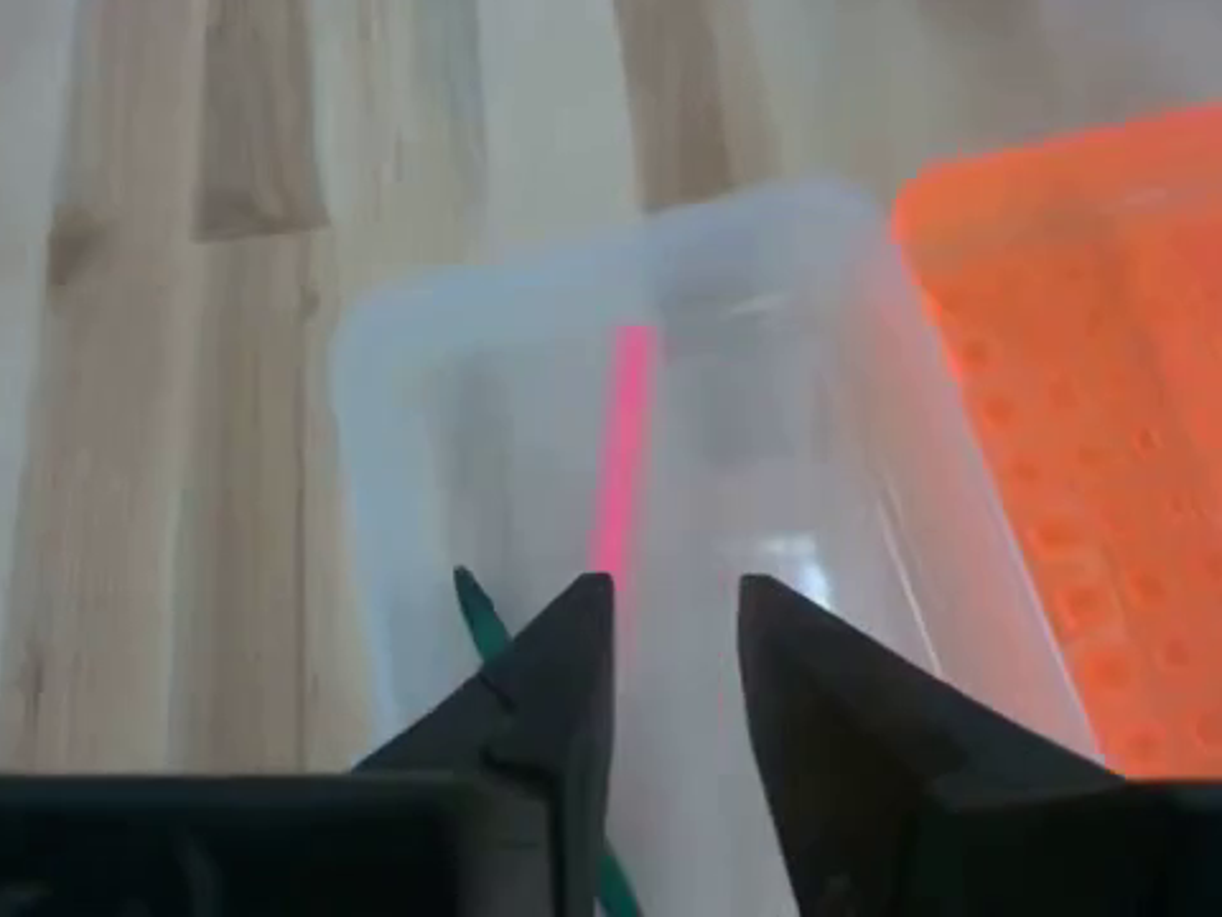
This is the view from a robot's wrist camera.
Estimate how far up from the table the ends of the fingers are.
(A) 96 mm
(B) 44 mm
A
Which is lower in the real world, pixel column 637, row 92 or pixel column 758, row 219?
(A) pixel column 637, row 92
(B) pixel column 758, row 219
A
